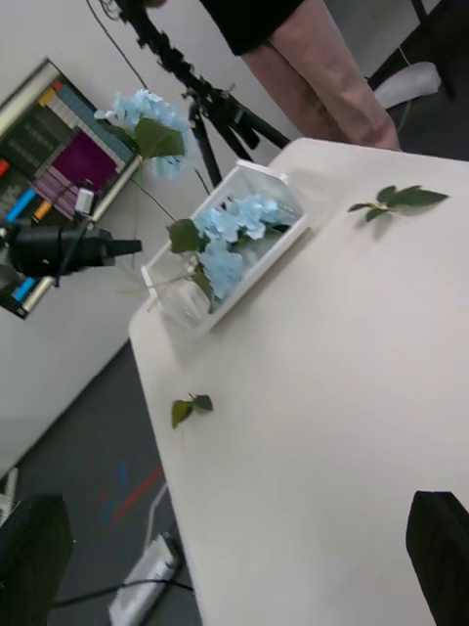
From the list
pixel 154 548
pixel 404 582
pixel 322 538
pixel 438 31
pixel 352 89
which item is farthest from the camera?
pixel 438 31

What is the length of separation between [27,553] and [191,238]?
770mm

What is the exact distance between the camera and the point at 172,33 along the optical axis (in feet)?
6.733

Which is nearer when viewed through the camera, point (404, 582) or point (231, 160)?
point (404, 582)

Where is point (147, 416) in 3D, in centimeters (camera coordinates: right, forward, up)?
(-46.8, 218.1, -57.9)

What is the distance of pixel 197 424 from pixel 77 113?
5.847 ft

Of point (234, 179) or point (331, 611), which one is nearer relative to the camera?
point (331, 611)

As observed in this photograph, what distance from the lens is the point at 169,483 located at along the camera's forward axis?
66.1 centimetres

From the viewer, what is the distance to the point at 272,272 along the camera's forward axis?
0.792 meters

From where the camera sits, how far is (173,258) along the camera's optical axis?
97.1cm

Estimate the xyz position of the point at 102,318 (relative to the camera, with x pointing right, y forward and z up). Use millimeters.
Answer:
(-866, 2612, -28)

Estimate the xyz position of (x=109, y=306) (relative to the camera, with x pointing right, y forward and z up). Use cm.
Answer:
(-80.7, 259.4, 5.2)

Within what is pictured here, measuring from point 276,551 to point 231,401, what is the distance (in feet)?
0.815

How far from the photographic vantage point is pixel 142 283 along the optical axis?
8.530 feet

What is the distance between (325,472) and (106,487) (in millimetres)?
1917

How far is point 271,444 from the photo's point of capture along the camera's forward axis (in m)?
0.563

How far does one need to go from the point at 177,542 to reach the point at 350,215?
4.778 ft

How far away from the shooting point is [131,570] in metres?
1.629

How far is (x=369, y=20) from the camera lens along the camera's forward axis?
2.328 meters

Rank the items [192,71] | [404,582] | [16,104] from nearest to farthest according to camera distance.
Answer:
1. [404,582]
2. [192,71]
3. [16,104]

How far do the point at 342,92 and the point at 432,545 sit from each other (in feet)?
4.839

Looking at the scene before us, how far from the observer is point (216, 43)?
215.5 cm

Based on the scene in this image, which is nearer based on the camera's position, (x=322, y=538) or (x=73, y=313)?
(x=322, y=538)
